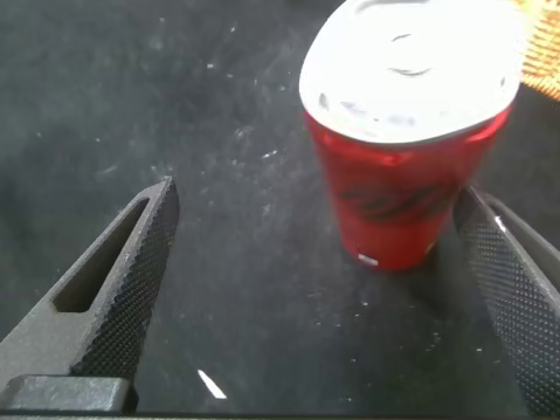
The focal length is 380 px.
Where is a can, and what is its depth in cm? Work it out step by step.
Pixel: (410, 74)
Opposite edges: (311, 134), (495, 134)
Apparent span = 495 - 311 = 184 px
Physical span ≈ 4.7 cm
Distance = focal length · physical span / apparent span = 380 · 4.7 / 184 = 9.7 cm
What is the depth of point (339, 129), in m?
0.094
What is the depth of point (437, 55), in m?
0.096
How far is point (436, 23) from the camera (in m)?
0.099
